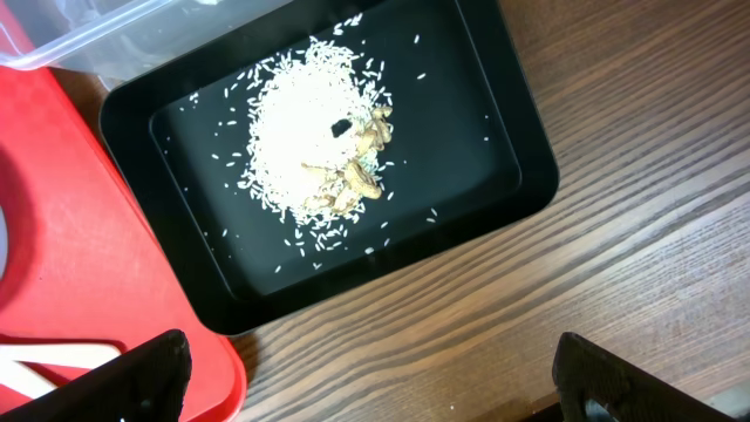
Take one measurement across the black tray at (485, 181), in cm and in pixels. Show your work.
True span ≈ 26.9 cm
Edges: (146, 217), (518, 64)
Span in pixels = √((518 - 146)² + (217 - 64)²) = 402 px
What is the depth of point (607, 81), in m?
0.277
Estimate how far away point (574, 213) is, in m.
0.292
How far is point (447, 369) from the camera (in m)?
0.314
